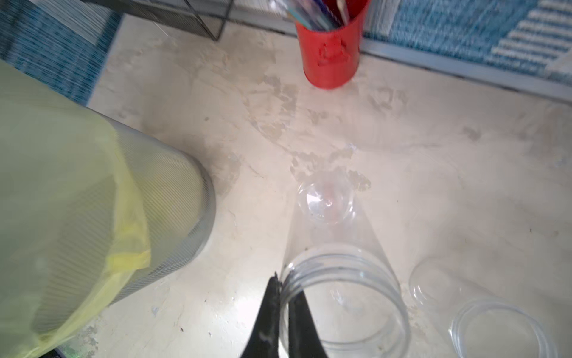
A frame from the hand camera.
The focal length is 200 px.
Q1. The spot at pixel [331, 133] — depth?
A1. approximately 0.328 m

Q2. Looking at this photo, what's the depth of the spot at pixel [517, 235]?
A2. approximately 0.258 m

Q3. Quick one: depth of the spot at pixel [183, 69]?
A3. approximately 0.417 m

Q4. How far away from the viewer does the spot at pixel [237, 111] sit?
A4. approximately 0.374 m

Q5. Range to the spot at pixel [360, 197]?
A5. approximately 0.306 m

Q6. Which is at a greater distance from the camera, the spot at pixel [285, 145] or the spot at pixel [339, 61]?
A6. the spot at pixel [285, 145]

